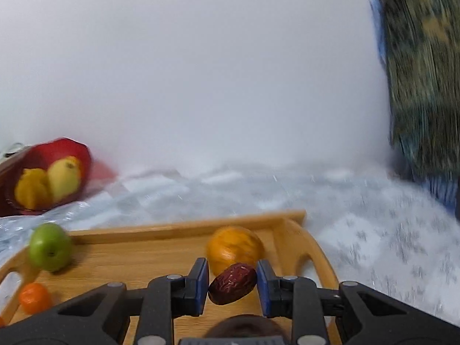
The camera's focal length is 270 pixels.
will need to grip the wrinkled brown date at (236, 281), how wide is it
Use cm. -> Something like 1.6 cm.
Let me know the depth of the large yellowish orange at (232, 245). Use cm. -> It's roughly 23.3 cm from the lens.
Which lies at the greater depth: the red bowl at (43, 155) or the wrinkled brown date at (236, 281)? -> The red bowl, it's more distant.
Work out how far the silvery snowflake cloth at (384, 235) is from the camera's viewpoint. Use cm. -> Around 30.4 cm.
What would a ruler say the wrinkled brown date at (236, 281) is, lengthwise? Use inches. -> around 1.1 in
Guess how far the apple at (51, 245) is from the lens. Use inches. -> 10.3 in or so.
